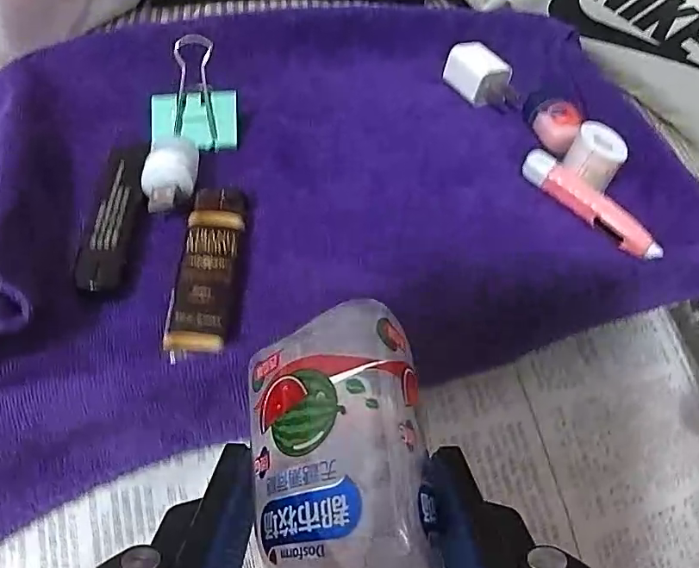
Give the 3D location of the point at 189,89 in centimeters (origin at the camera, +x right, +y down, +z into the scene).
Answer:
(-8.6, -10.7, 26.6)

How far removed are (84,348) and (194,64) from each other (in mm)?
170

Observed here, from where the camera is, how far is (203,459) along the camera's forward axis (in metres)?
0.164

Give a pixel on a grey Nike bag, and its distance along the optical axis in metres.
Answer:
[678, 12], 0.277 metres

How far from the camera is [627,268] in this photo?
0.624 ft

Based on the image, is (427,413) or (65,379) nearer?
(65,379)

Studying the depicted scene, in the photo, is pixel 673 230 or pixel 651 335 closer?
pixel 651 335

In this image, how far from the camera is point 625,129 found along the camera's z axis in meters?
0.272

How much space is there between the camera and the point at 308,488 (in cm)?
8.7

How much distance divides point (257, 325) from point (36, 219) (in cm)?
10.1

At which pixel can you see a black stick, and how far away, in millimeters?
(109, 219), 197 millimeters

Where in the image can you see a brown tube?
(209, 279)

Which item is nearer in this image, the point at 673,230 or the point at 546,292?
the point at 546,292

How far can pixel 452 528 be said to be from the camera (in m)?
0.090

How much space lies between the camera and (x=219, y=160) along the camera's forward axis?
0.236 m

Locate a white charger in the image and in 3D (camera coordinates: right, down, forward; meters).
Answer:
(476,72), at (0.071, -0.120, 0.277)

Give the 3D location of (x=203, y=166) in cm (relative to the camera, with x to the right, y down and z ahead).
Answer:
(-6.7, -5.5, 23.3)

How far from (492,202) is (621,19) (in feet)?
0.661

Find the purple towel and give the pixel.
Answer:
[351, 210]

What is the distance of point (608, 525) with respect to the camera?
0.549 ft

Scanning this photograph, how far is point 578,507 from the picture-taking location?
171mm

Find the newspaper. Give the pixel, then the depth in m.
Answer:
(566, 417), 0.192 m

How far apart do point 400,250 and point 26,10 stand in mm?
260
